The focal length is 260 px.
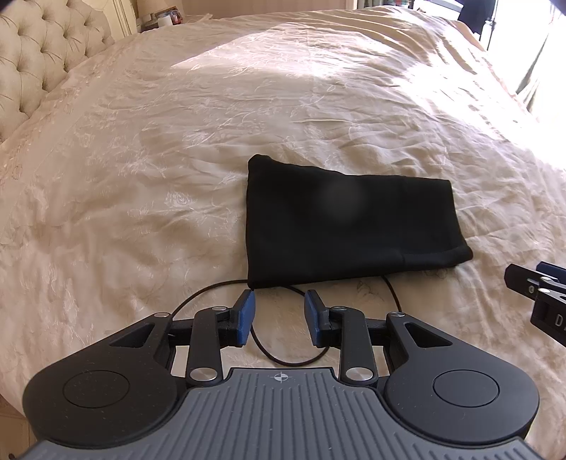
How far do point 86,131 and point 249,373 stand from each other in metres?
0.783

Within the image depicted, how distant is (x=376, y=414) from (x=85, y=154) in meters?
0.718

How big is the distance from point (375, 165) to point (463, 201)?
0.569ft

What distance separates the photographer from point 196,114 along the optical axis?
528mm

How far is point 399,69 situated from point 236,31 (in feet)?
2.429

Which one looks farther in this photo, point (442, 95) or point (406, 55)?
point (406, 55)

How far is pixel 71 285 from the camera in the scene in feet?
1.095

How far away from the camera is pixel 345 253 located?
1.086ft

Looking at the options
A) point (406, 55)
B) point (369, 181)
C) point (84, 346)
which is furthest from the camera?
point (406, 55)

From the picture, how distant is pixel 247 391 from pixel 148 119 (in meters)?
0.667

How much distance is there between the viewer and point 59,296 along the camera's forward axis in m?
0.319

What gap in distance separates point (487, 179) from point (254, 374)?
0.552m

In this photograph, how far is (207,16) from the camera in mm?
1434

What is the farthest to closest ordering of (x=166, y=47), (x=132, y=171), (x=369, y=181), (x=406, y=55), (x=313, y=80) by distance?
(x=166, y=47)
(x=406, y=55)
(x=313, y=80)
(x=132, y=171)
(x=369, y=181)

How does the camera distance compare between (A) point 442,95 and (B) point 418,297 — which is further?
(A) point 442,95

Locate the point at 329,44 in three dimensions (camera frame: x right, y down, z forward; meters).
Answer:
(0.177, -0.701, 0.763)

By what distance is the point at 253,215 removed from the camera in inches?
14.50

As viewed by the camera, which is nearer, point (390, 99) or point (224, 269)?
point (224, 269)

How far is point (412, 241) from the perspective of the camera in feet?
1.112

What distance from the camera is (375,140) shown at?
0.448 metres

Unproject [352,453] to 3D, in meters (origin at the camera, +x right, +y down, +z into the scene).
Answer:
(0.014, 0.042, 0.036)

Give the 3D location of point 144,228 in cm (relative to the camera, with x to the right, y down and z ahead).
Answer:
(-21.5, -1.3, 37.4)

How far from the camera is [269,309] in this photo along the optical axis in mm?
307
